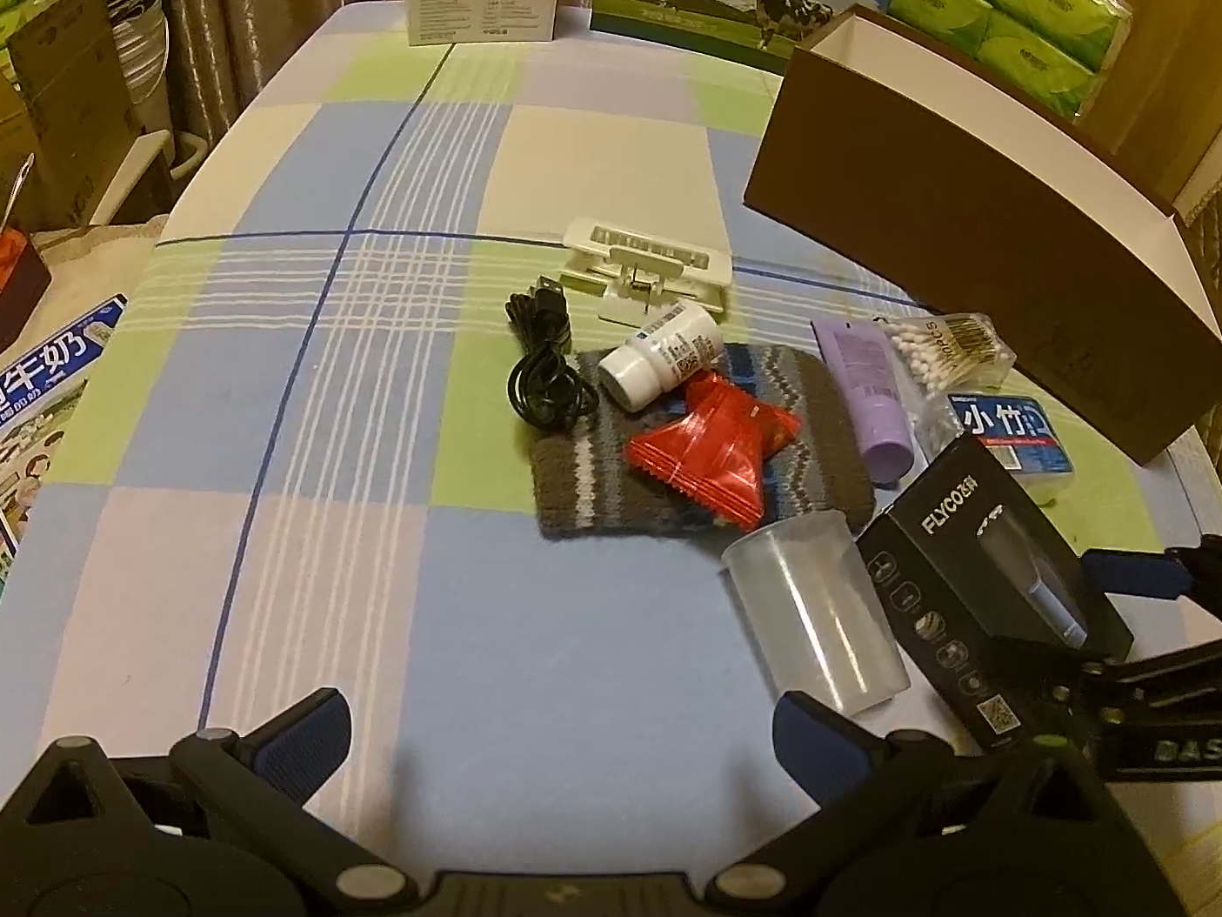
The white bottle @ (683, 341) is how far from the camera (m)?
0.24 m
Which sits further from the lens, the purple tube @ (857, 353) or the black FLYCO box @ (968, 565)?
The purple tube
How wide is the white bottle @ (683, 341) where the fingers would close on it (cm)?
3 cm
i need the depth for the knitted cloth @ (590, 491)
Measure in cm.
23 cm
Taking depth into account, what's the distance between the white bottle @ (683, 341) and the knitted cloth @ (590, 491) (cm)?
7 cm
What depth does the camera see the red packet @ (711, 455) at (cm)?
22 cm
